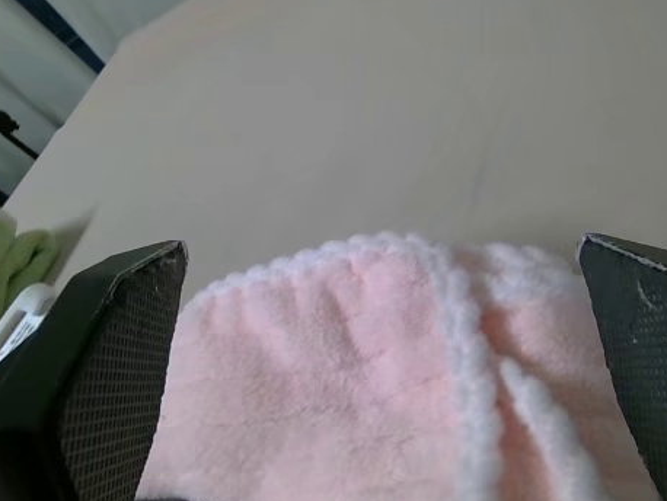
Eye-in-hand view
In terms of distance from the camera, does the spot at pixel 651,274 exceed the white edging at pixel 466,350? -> No.
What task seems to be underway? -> Handling or folding a cloth
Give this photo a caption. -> A pink cloth with white trim lies between two dark gripper fingers.
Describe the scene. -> A fluffy pink cloth with a thick white border lies on a plain, pale surface, framed by two black textured gripper fingers. At the left edge are part of a green cloth and a white object with a small label. Pale draped fabric shows in the top left corner.
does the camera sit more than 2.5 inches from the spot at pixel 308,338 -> Yes.
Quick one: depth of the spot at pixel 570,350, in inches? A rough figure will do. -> Approx. 4 inches.
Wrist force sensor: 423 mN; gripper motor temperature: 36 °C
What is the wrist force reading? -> The wrist force sensor reads 423 mN.
